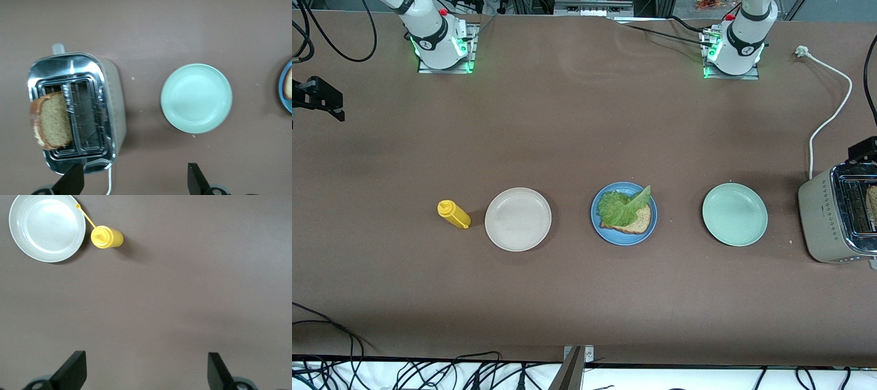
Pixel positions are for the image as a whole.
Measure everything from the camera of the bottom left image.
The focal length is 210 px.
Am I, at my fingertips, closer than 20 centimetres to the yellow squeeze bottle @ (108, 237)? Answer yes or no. no
